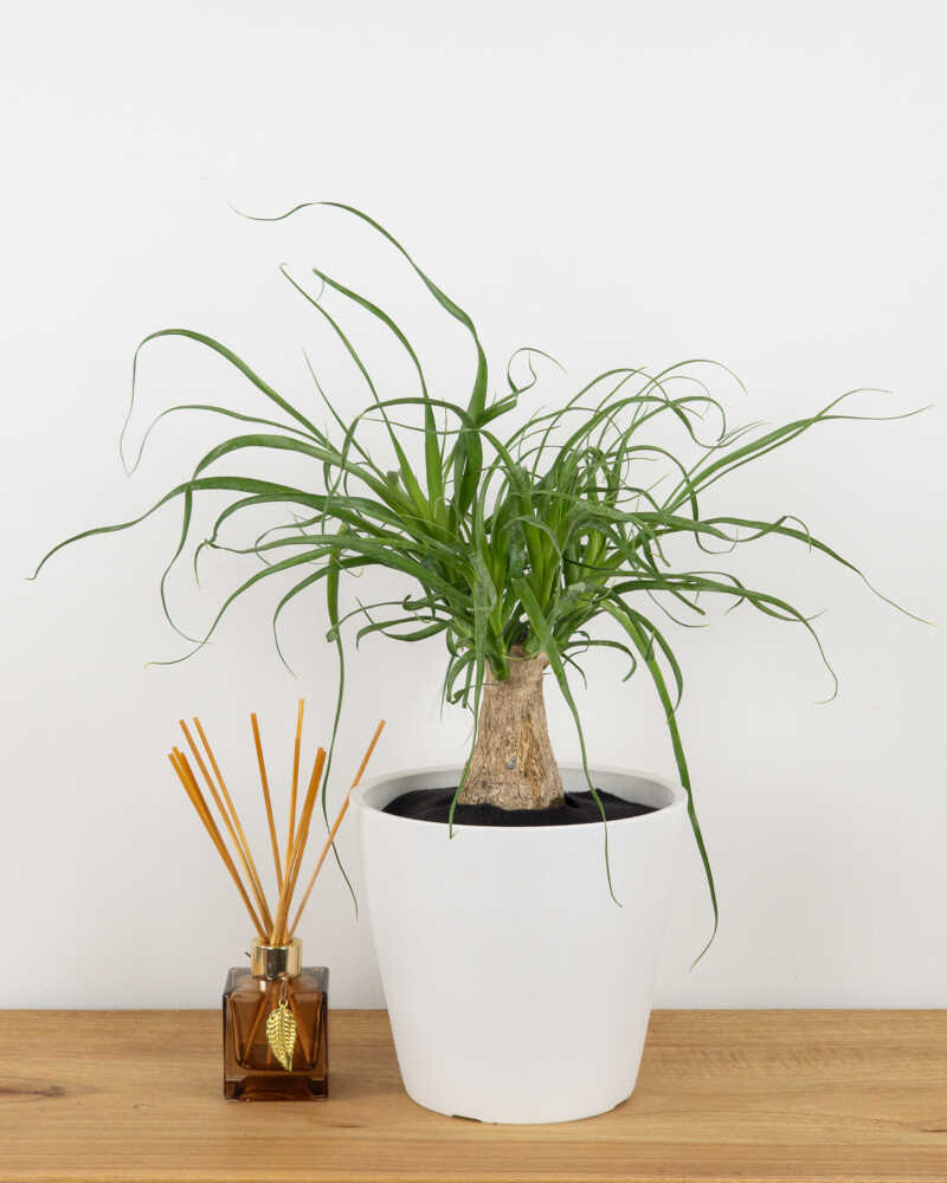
Find the distance between the potted plant at (509, 628) and the camera. Report lengths in centimeters.
99.2 cm
Find the distance between the gold leaf charm at (282, 1034) and the camera. Report lengths in centimeters.
99.1 cm
Find the distance between the white ceramic pot at (517, 948) and the camera. Report lengths in centimeters.
94.2 cm
Find the distance between pixel (665, 301) and the camera. Report lengths in centimeters.
115.2 cm
Find the distance between the amber glass bottle at (276, 1027) and the camera. Report lengths in centimeters.
99.2 cm
Find the distance between the reed diffuser at (275, 951) and the camera. Report lengths in centimeters.
100.5 cm
Kindly provide the distance between the potted plant at (509, 628) and the amber glass bottle at (276, 1027). Report lengths in centimeters.
25.1 cm
Can you estimate how far the white ceramic pot at (517, 948) is from the reed diffuser at (275, 951), in centimeters?
14.6 cm
